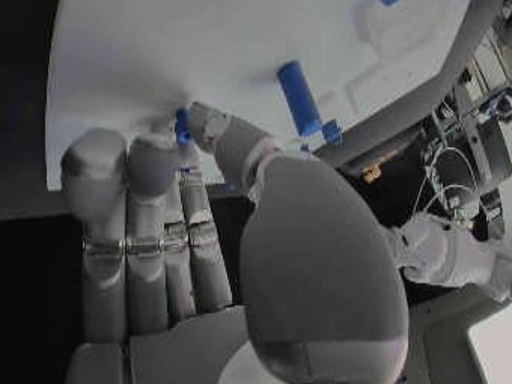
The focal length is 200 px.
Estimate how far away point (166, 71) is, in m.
0.099
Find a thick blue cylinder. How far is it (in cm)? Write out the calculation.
Position in the image: (304, 110)
Edges: (287, 63), (312, 132)
Size in pixels = √((312 - 287)² + (132 - 63)²) = 73 px
Actual size ≈ 4.1 cm
Distance from the camera = focal length · actual size / size in pixels = 200 · 4.1 / 73 = 11.2 cm
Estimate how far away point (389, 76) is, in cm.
17.3
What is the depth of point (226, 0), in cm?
7.8
